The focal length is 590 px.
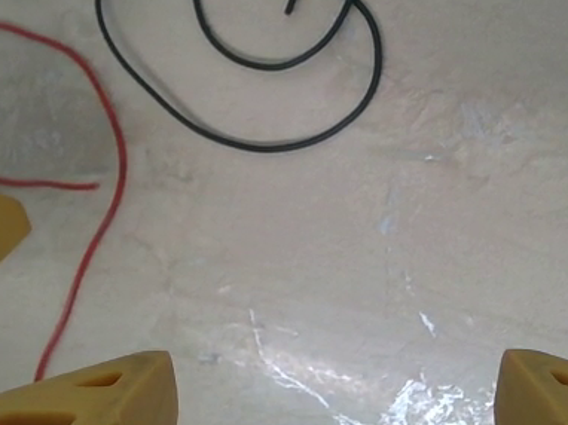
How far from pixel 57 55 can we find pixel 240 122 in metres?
0.12

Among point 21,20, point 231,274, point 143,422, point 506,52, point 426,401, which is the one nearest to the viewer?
point 143,422

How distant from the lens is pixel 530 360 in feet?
0.28

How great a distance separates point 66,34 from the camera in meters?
0.32

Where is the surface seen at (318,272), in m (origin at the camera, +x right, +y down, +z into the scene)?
(0.016, 0.027, 0.265)

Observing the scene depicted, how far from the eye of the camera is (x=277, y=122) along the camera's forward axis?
0.27 m

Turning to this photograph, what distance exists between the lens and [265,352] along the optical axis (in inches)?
10.97

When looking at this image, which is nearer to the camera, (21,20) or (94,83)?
(94,83)

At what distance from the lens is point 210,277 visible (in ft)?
0.95

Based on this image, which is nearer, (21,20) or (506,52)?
(506,52)

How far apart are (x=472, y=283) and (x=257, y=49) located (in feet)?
0.47

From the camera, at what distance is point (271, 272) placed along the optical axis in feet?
0.90

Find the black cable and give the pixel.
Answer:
(263, 146)

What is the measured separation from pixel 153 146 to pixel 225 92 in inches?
1.87

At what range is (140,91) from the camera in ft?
0.98

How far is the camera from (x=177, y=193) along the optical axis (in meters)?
0.29

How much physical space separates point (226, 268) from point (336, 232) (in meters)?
0.06

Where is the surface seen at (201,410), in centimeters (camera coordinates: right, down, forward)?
(-3.9, 9.6, 29.5)
